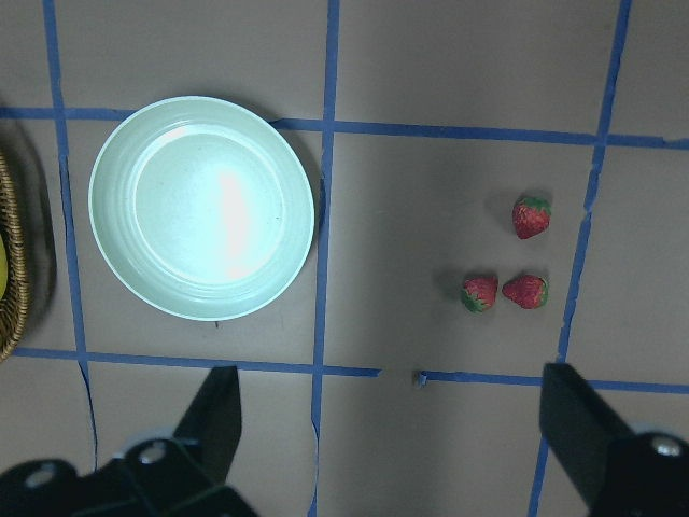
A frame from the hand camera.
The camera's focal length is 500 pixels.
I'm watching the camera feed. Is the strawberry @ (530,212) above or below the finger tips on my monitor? above
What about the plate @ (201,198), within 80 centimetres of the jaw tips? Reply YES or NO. YES
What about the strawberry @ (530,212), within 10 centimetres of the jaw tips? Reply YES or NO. NO
